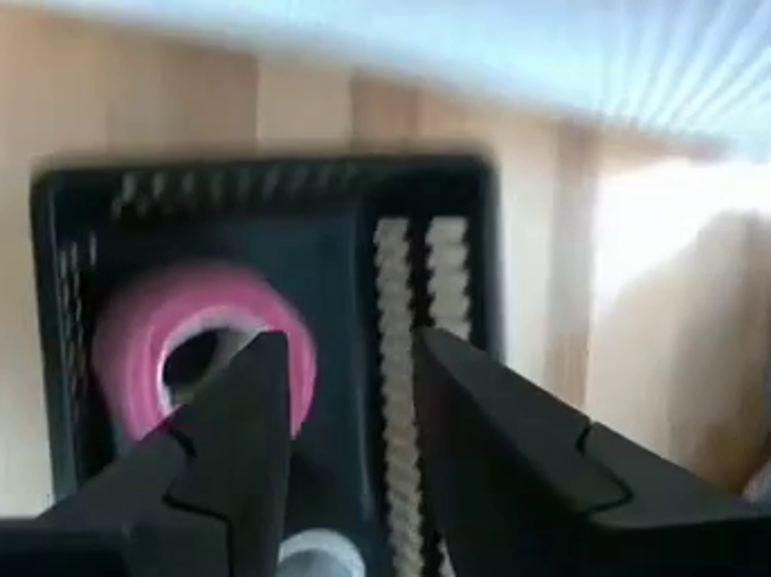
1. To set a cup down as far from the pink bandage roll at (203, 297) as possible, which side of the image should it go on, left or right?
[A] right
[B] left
[A] right
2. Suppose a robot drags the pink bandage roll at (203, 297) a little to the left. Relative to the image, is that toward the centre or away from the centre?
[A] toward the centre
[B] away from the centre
[B] away from the centre
